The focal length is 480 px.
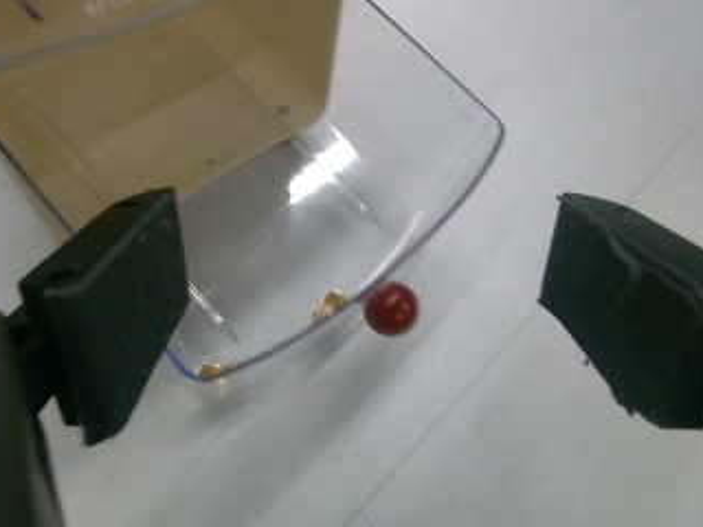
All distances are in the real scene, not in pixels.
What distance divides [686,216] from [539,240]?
0.084m

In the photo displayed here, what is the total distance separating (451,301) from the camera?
20.3 centimetres

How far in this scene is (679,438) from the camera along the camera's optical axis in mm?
188

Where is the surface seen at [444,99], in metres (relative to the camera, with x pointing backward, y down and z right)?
(-0.168, -0.057, 0.033)

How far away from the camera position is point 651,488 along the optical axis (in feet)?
0.582

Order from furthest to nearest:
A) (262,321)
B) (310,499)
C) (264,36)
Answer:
(264,36) > (262,321) > (310,499)

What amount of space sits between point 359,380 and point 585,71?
236mm

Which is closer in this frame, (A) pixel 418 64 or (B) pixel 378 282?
(A) pixel 418 64

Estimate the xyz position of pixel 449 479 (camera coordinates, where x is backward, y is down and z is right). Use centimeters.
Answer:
(-16.9, 7.6, 3.4)

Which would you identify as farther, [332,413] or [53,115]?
[53,115]

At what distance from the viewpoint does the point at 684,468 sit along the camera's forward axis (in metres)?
0.183

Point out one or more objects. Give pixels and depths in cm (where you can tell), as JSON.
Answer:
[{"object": "clear lid", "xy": [330, 220]}, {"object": "red knob", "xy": [392, 308], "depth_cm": 14.6}]

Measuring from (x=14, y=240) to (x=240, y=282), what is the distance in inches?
3.65

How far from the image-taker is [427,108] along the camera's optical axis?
0.180 m

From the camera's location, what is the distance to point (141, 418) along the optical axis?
163 mm

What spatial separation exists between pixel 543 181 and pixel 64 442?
9.22 inches

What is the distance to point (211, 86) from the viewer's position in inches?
8.53

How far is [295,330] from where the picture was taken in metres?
0.187
